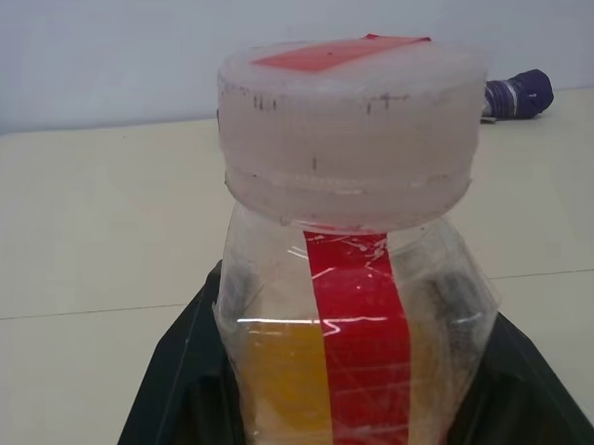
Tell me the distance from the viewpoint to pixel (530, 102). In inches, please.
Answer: 17.2 inches
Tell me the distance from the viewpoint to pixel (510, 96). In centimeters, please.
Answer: 43.4 centimeters
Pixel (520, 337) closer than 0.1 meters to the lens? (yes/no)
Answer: Yes
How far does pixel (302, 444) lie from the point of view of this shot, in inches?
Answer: 2.5 inches
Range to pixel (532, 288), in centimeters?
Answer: 22.3 centimeters
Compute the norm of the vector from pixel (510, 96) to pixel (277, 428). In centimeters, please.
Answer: 47.8 centimeters
